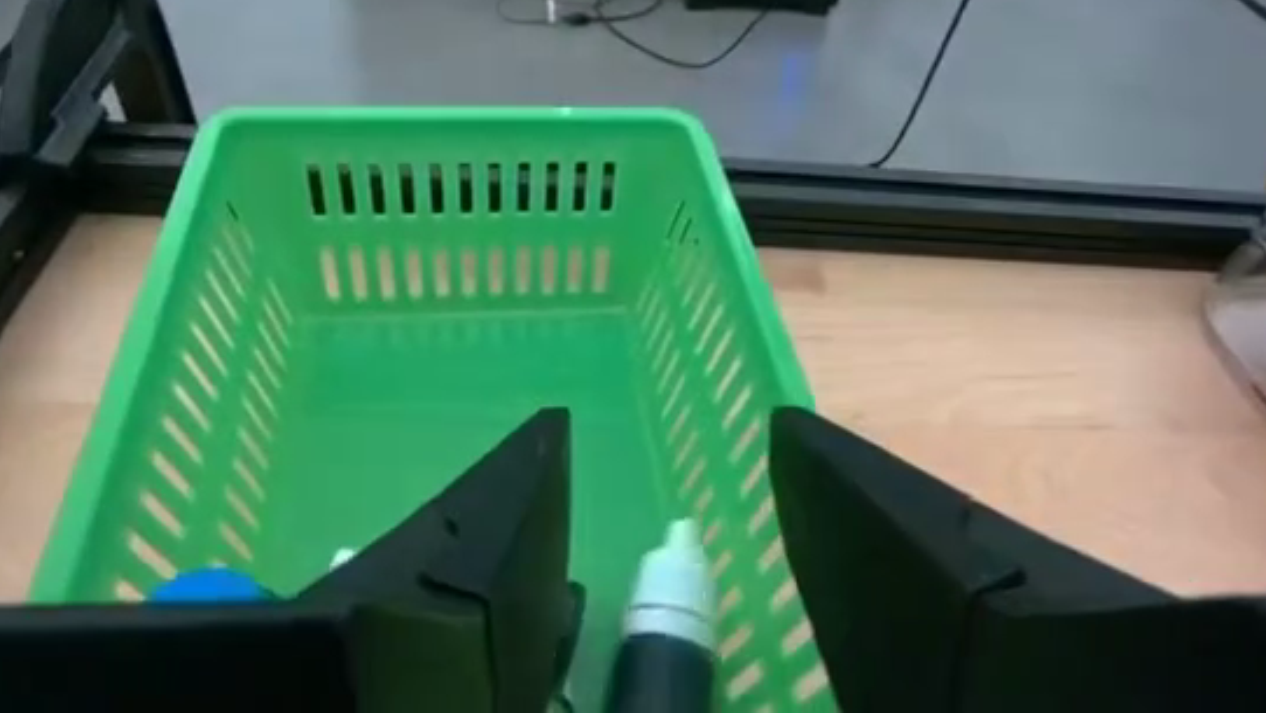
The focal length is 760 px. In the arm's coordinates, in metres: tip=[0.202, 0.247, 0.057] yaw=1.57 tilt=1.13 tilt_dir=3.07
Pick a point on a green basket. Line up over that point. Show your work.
Green basket: pixel (437, 270)
Spot straight below the gripper: (597, 611)
Offset right in the picture ~ -0.045 m
Offset up in the picture ~ 0.081 m
Picture right, in the arm's axes = (cos(yaw), sin(yaw)) = (cos(1.57), sin(1.57)) = (0.001, 1.000)
Picture up, in the arm's axes = (-sin(yaw), cos(yaw)) = (-1.000, 0.001)
Move = offset right * picture right + offset up * picture up = -0.045 * (0.001, 1.000) + 0.081 * (-1.000, 0.001) = (-0.081, -0.045) m
Target = tip + move = (0.202, 0.247) + (-0.081, -0.045) = (0.121, 0.202) m
Distance to move = sqrt((-0.081)**2 + (-0.045)**2) = 0.093 m
Lined up already (within 0.02 m)? 0.093 >= 0.02, so no
